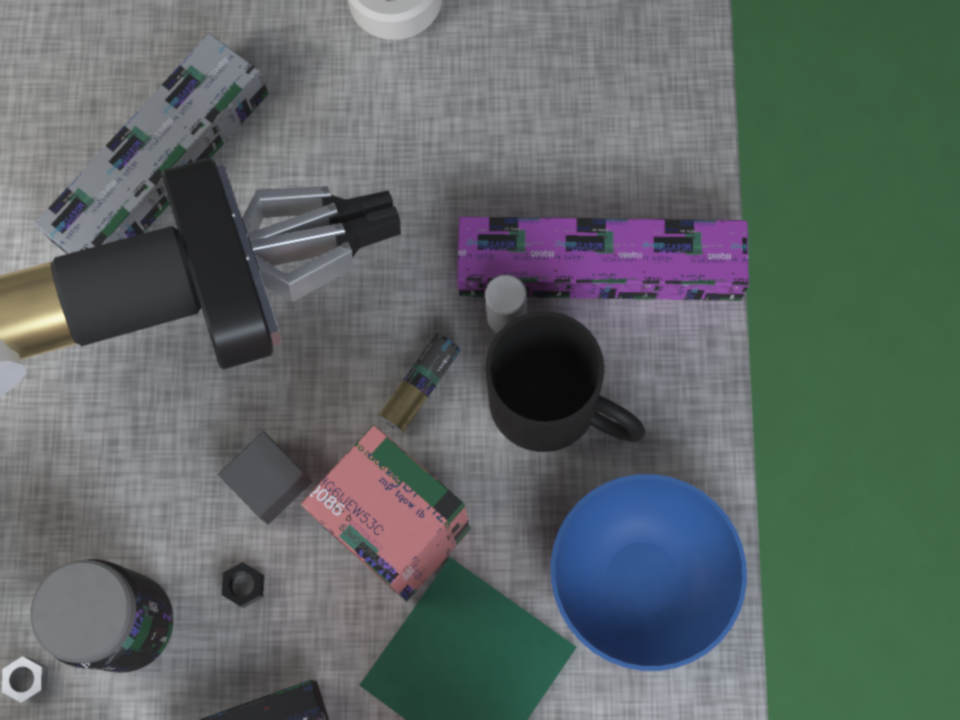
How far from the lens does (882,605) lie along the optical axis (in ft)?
6.019

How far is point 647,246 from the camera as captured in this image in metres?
0.967

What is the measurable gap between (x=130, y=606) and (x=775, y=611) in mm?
1162

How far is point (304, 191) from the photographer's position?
90.2 centimetres

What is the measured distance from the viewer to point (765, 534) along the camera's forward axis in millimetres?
1862

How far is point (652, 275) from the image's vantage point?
962 millimetres

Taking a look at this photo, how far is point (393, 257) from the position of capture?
101.0cm

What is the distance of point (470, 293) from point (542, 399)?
90 mm

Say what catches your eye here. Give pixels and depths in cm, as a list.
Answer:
- jar (101, 616): 84.9 cm

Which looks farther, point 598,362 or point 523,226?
point 523,226

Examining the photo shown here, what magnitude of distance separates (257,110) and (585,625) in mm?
441

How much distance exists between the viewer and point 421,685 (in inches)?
36.72

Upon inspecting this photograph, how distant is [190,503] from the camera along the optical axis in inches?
38.20

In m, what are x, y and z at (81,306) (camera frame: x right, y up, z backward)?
(-0.237, 0.032, -0.846)

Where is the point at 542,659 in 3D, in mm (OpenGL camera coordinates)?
(41, -197, -935)

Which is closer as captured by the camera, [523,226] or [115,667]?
[115,667]

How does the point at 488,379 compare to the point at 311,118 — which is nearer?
the point at 488,379

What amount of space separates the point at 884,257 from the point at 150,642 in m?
1.338
